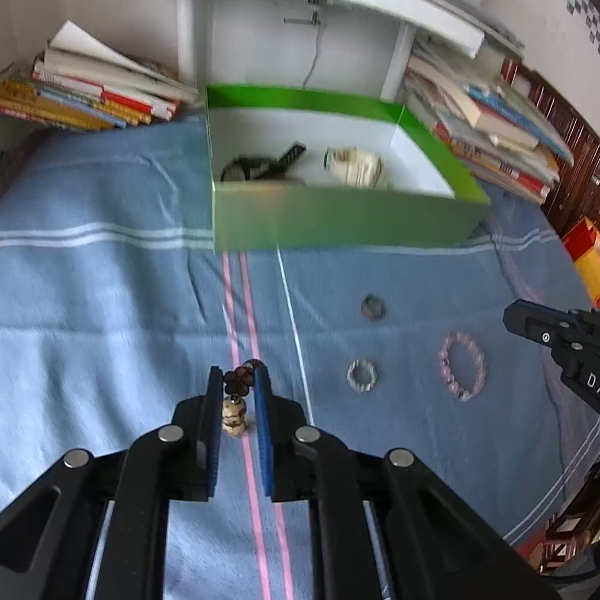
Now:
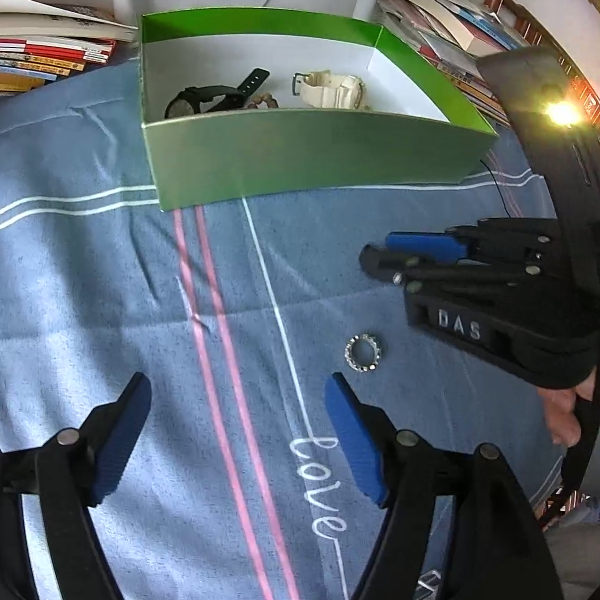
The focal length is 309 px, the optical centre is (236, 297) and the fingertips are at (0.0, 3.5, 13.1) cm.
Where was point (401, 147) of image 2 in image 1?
[406, 216]
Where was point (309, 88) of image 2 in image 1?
[337, 164]
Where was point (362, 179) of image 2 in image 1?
[375, 241]
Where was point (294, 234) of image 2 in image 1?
[315, 281]
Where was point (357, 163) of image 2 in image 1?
[372, 229]
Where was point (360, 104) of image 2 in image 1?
[378, 180]
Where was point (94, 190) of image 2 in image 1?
[158, 226]
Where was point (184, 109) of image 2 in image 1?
[238, 175]
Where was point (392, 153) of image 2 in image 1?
[399, 221]
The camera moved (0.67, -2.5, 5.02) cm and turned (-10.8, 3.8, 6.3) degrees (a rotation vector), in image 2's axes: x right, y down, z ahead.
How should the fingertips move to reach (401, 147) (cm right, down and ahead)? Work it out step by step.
In image 1: (406, 216)
Lens distortion: too large to triangulate
Estimated depth ≈ 17.0 cm
Right of the camera ≈ 11.3 cm
Down from the camera ≈ -10.2 cm
Offset = (right, down, depth) − fingertips = (11.3, -10.2, 17.0) − (0.0, 3.5, 13.1) = (11.3, -13.7, 3.9) cm
Between the fingers? no
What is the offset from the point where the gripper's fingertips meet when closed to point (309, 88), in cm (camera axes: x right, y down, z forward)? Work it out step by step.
In image 1: (337, 164)
Lens distortion: too large to triangulate
Estimated depth ≈ 21.7 cm
Right of the camera ≈ 6.3 cm
Down from the camera ≈ -18.1 cm
Offset = (right, down, depth) − fingertips = (6.3, -18.1, 21.7) − (0.0, 3.5, 13.1) = (6.3, -21.6, 8.6) cm
Between the fingers? no
